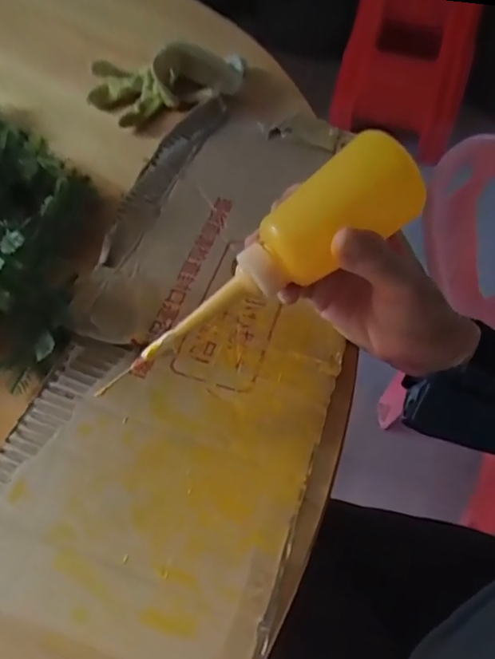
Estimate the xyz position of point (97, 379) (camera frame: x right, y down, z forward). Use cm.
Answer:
(-9.5, 3.1, 32.5)

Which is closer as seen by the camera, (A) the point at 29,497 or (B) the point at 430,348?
(A) the point at 29,497

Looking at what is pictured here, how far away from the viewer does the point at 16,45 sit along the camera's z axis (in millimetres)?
656

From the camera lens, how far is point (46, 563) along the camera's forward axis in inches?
10.32

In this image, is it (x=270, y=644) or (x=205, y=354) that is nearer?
(x=270, y=644)

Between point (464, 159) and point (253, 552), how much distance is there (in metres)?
0.768

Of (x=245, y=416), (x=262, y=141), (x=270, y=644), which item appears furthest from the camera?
(x=262, y=141)

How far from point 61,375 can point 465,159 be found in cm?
76.2

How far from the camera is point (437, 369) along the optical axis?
0.329m

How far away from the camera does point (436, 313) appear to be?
0.309 m

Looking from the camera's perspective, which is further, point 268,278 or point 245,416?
point 245,416

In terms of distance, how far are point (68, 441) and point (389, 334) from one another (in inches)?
7.93

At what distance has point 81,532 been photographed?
0.892ft

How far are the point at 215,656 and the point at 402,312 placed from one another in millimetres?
203

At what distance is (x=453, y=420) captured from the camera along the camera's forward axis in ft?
1.016

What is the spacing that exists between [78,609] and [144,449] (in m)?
0.085

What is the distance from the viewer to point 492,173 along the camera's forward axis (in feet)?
3.048

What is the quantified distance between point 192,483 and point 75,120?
359mm

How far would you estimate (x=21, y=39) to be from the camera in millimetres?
649

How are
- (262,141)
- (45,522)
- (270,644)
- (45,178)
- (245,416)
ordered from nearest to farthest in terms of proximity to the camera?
(270,644), (45,522), (245,416), (45,178), (262,141)

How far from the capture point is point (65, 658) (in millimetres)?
239

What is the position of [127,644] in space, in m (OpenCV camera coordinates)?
(-0.057, 0.149, 0.245)

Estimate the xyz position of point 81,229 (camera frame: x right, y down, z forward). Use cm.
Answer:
(-12.9, -7.8, 40.1)
